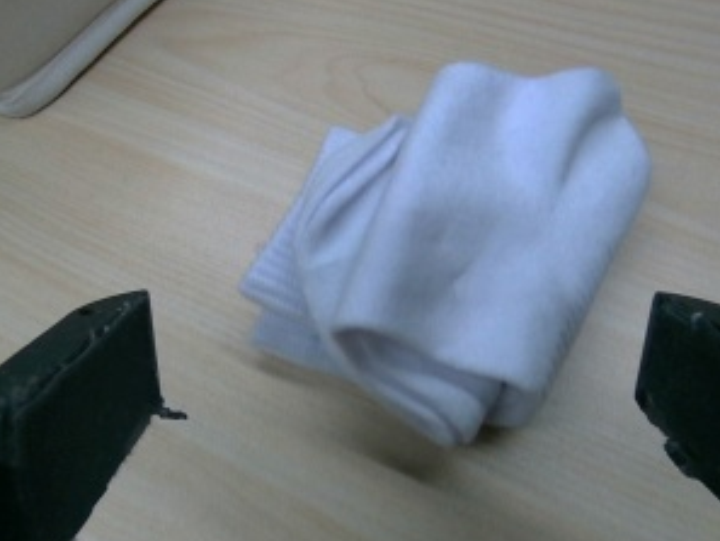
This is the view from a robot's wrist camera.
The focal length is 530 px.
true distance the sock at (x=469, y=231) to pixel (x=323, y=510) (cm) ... 8
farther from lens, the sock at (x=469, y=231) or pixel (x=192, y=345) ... pixel (x=192, y=345)
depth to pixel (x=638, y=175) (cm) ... 15
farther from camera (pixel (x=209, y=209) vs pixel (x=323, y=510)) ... pixel (x=209, y=209)
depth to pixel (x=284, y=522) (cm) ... 14
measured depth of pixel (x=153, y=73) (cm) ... 22
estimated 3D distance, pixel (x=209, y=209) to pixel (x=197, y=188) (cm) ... 1
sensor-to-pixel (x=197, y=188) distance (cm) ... 19
